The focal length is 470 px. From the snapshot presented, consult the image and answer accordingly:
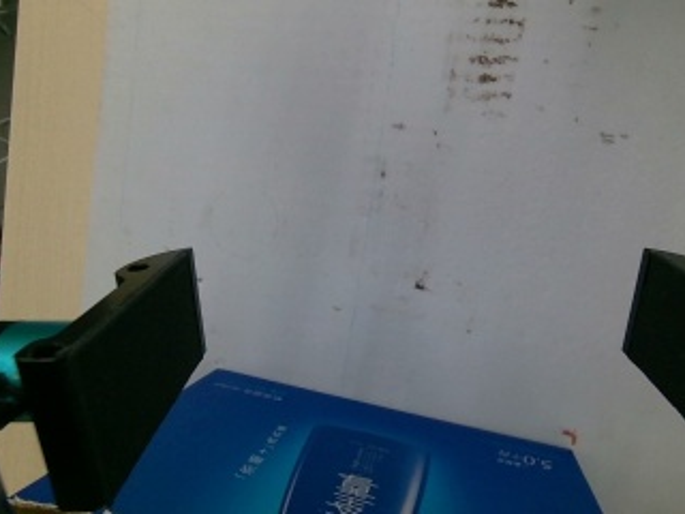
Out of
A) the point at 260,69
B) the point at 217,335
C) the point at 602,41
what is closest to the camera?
the point at 602,41

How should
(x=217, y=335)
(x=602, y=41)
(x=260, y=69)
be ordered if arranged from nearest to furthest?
(x=602, y=41) < (x=260, y=69) < (x=217, y=335)

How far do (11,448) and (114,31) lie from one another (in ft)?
1.12

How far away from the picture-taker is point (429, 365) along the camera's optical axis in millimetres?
303

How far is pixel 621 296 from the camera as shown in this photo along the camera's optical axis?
0.27 metres

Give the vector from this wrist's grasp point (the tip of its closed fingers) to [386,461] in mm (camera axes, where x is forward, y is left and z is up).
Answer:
(134, -7, -102)

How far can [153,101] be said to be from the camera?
330 millimetres

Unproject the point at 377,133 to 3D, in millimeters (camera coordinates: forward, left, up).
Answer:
(297, -23, 79)

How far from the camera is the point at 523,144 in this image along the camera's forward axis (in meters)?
0.28

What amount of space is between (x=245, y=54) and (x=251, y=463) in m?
0.25

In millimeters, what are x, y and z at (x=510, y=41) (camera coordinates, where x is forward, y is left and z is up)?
(275, -102, 131)

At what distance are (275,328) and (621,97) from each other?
0.864ft

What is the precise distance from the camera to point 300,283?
318 mm

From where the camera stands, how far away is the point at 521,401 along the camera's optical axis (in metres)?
0.29

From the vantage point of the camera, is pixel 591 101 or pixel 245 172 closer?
pixel 591 101

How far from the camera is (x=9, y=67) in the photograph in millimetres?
1134

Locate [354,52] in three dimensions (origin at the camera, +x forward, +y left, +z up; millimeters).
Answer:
(296, -8, 131)

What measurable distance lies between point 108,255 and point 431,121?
0.25 m

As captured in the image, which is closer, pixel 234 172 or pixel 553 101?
pixel 553 101

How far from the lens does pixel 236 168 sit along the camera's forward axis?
321 millimetres

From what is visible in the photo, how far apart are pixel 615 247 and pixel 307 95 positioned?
21.6cm

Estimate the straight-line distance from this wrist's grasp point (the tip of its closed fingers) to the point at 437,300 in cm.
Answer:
19.2

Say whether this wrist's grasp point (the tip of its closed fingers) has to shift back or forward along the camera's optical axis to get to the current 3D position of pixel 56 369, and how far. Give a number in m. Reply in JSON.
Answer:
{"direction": "back", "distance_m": 0.049}

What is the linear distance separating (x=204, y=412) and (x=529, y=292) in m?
0.21

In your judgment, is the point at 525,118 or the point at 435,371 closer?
the point at 525,118

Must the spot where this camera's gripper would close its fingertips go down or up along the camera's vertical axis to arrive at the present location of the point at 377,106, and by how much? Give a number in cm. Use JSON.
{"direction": "up", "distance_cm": 10.4}

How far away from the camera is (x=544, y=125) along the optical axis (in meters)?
0.28
